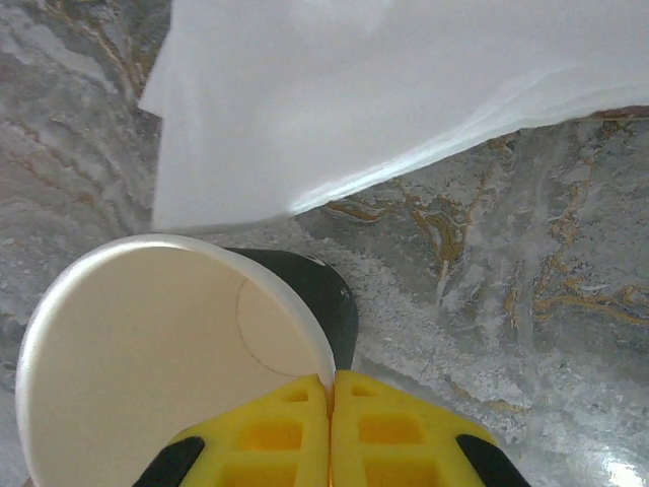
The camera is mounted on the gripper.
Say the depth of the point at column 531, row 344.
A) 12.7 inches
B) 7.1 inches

B

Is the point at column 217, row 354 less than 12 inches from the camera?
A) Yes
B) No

A

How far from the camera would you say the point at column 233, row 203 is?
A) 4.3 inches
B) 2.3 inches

A

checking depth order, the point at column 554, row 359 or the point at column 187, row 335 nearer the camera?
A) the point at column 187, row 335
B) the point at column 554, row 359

A

